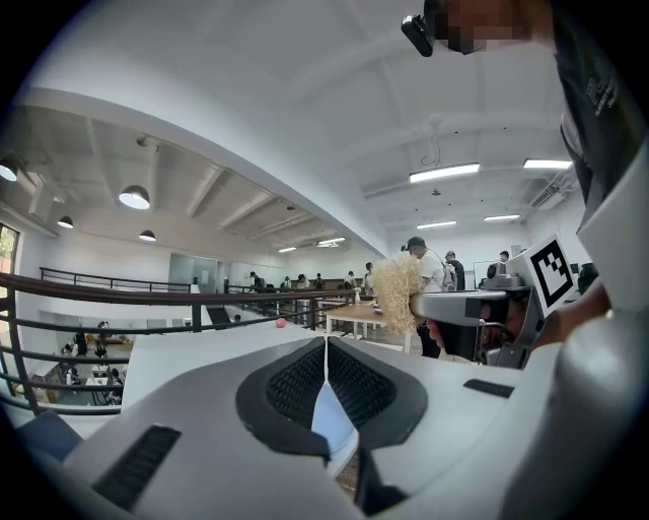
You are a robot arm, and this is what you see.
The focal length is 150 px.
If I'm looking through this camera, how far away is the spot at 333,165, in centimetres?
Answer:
256.6 cm
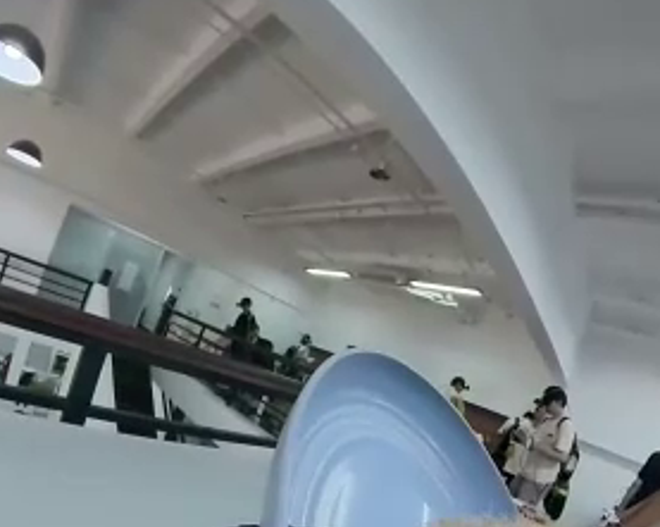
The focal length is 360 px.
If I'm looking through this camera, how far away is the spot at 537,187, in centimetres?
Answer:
261.8 cm
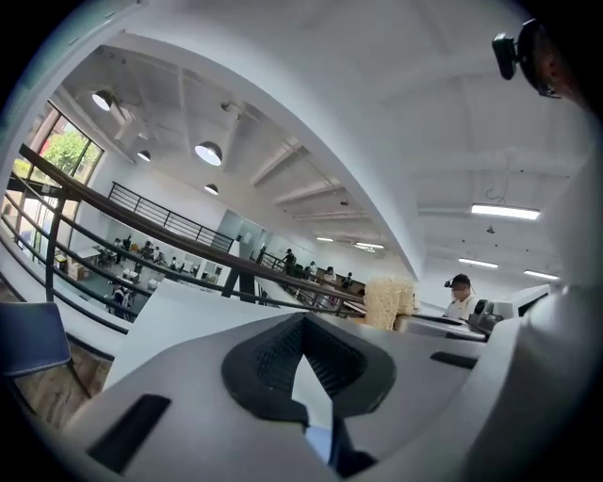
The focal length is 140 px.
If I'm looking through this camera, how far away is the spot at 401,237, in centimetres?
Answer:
241.5 cm
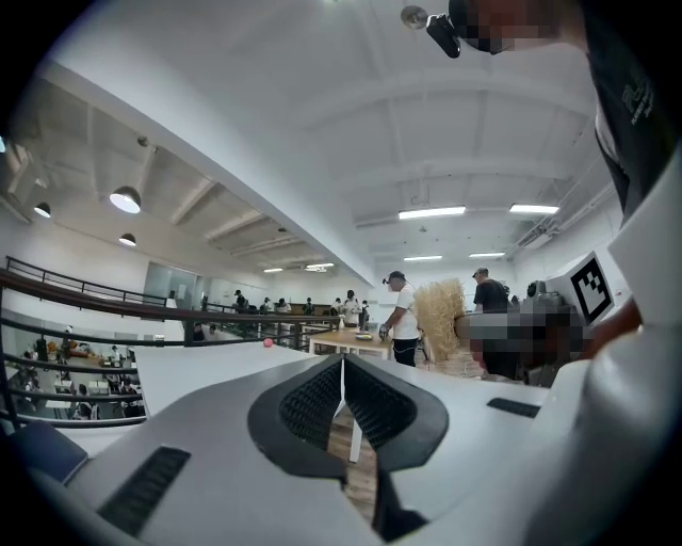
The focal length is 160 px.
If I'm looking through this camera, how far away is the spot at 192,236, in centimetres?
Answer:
468.7 cm
